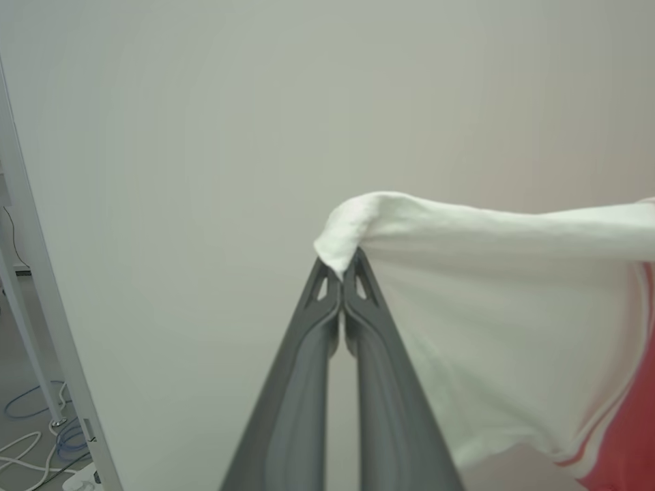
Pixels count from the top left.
Question: How big is the depth gap between the surface at <217, 274> and the surface at <416, 151>? (in cm) A rough figure will do. Answer in JSON.
Answer: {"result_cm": 4}

Question: From where this photo was taken, how far away is the surface at <393, 178>? (in cm) A rough figure will do. Answer in JSON.
Answer: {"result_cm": 28}

Question: If I'm looking through this camera, how far away is the surface at <100, 411>? (in cm) A rough figure will do. Answer in JSON.
Answer: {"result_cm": 37}

Question: Has the surface at <329, 46> got more than 10 cm of space between it and the camera? Answer in JSON.
Answer: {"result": true}

